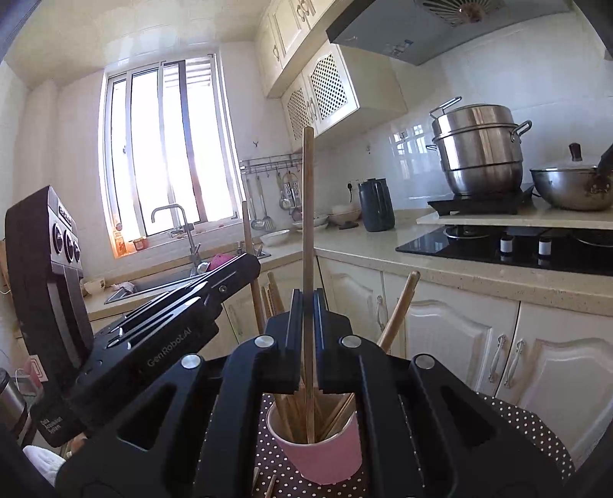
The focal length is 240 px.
The spot at <295, 225> and the chopsticks seen at <308, 238>: which of them is farther from the lens? -> spot at <295, 225>
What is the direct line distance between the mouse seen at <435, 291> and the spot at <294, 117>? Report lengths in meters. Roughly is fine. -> not visible
Which one's further back, the spot at <151, 292> or the spot at <184, 73>? -> spot at <184, 73>
Along the viewing direction, how far away is the spot at <225, 220>? Report lengths in meters. Roughly is fine. -> 1.4
